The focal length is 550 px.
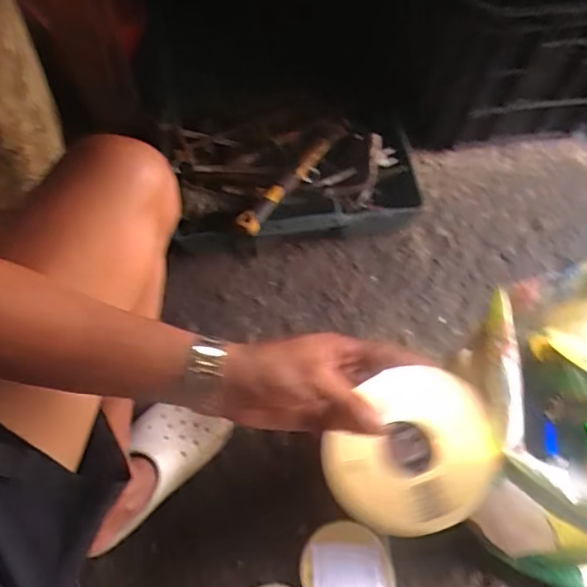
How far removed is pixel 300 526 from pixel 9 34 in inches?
28.75

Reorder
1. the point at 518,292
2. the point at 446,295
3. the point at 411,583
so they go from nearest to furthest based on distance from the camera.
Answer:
the point at 518,292, the point at 411,583, the point at 446,295

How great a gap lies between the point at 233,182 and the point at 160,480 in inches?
19.31

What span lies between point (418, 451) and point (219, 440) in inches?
17.07

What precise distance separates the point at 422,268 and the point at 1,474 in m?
0.690

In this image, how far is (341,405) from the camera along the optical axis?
408 mm

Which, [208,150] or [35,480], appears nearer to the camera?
[35,480]

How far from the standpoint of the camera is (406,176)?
924 mm

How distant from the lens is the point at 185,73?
1.068 meters

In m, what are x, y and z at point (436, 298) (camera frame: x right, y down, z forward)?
(0.239, 0.009, 0.921)

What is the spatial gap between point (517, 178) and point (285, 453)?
658 millimetres

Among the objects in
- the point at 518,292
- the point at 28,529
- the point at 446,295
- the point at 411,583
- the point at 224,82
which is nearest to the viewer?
the point at 28,529

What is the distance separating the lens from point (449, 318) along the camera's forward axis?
2.990ft

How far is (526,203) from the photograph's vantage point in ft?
3.316

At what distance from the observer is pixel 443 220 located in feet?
3.272

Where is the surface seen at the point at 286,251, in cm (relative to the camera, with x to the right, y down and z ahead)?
(-1.2, -7.1, 92.6)

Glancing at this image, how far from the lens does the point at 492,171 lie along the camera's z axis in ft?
3.372

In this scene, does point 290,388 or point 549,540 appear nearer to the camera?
point 290,388

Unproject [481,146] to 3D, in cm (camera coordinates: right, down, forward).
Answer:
(35.4, -27.6, 103.6)

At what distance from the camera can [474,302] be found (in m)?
0.908

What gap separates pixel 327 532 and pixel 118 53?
0.904 m

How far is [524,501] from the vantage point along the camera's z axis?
23.67 inches

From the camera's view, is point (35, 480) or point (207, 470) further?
point (207, 470)
